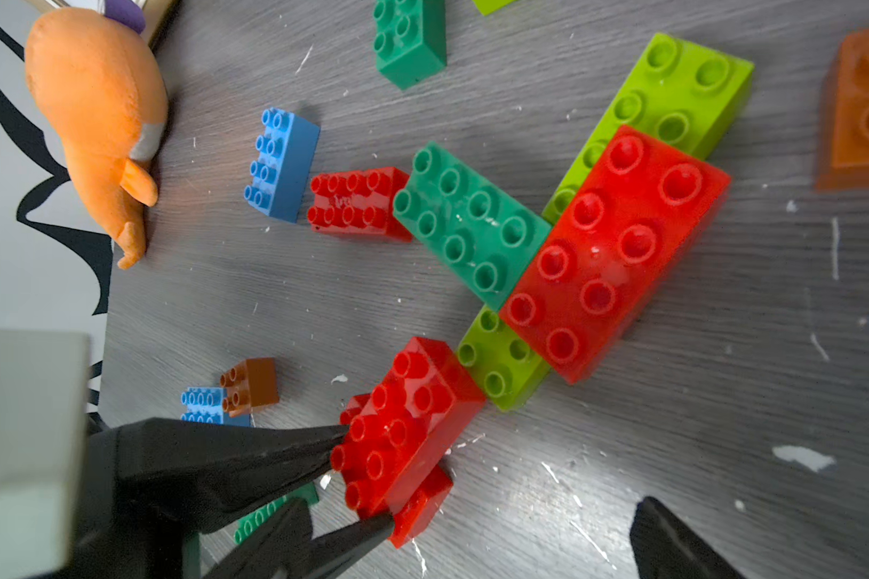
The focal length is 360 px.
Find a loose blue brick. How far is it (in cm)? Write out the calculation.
Location: (280, 163)
Opposite edges: (257, 159), (310, 172)
Span in the image = √((310 − 257)² + (172 − 159)²) = 55 px
Actual span ≈ 3.8 cm
Distance = focal length × actual span / span in the image = 360 × 3.8 / 55 = 24.9 cm
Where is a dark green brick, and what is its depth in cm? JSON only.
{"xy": [472, 220], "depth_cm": 13.0}
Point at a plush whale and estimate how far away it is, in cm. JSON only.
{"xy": [94, 97], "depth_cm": 34.7}
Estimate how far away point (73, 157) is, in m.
0.385
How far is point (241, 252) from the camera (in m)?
0.305
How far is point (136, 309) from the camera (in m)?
0.465
